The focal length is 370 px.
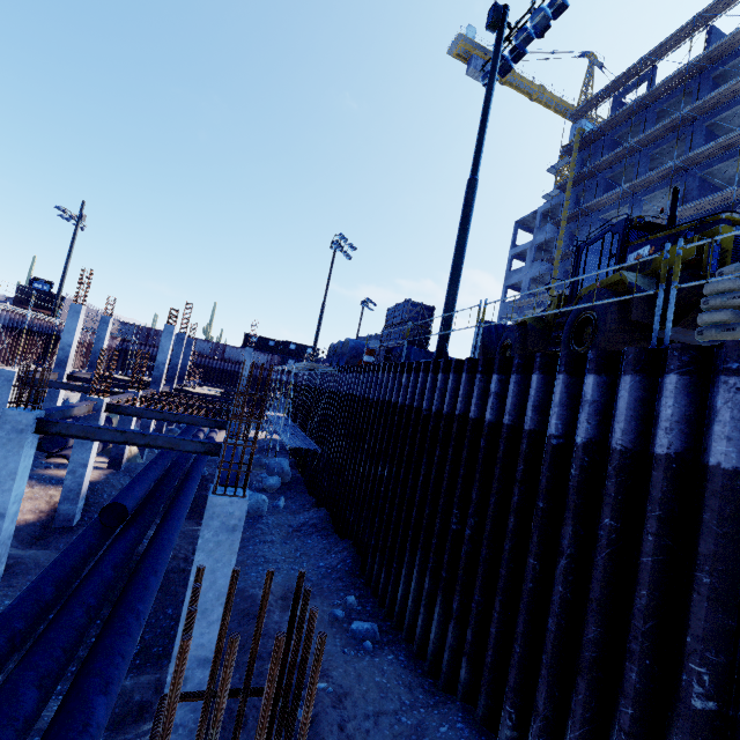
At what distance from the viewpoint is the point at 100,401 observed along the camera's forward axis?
13.7 meters

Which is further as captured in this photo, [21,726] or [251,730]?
[251,730]

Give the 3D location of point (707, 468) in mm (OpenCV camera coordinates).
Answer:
(3295, 966, 3617)

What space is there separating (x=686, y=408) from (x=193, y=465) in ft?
61.0

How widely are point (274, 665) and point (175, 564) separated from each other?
41.9 ft

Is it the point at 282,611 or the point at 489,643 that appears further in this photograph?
the point at 282,611

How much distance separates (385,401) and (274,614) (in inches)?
242

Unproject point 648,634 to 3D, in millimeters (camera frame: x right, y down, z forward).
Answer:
(2849, 2707, 3791)

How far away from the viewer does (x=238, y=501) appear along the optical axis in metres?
5.84

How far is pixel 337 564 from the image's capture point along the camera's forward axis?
1095 cm

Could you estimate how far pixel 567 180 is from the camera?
37562 millimetres

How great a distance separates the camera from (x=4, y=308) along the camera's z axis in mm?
24281

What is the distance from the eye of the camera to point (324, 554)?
464 inches

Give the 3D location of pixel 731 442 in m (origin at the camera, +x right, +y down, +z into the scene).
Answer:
(3.40, 0.68, 3.48)

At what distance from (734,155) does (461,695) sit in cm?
3652

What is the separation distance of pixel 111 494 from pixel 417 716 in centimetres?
1584

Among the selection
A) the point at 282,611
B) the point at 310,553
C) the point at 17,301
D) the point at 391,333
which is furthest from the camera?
the point at 17,301

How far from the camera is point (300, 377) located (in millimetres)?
29469

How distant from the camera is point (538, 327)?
434 inches

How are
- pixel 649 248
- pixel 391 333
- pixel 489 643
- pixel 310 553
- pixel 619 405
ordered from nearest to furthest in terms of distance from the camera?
pixel 619 405, pixel 489 643, pixel 649 248, pixel 310 553, pixel 391 333

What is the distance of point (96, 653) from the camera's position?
19.2 feet

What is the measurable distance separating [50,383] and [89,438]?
11.2 meters

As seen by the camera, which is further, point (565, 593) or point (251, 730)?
point (251, 730)
